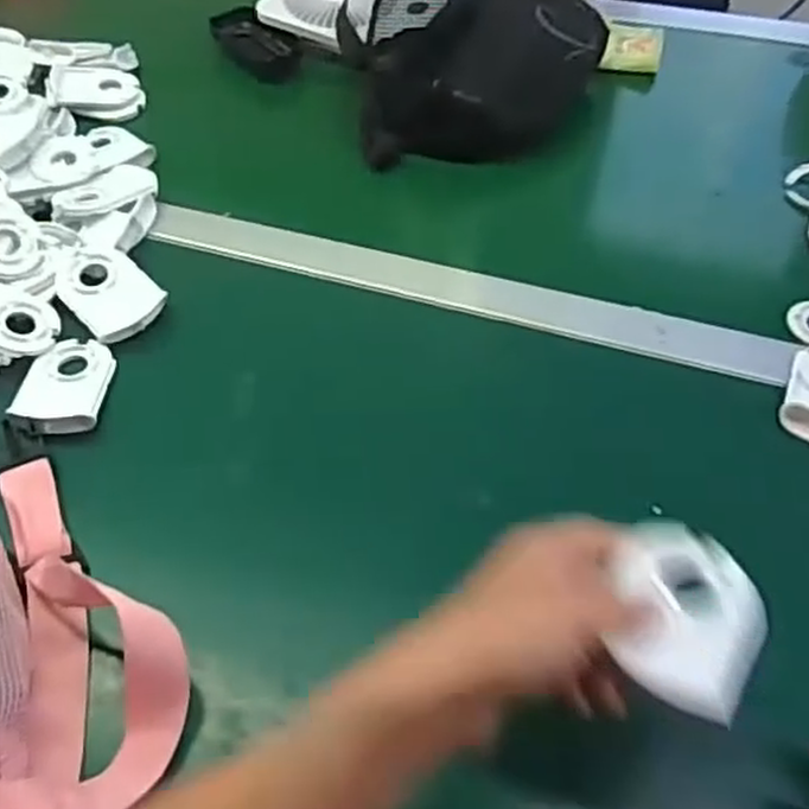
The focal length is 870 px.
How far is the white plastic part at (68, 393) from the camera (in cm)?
59.4
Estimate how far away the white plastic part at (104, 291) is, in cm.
64.0
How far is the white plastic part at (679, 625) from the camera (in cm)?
37.3
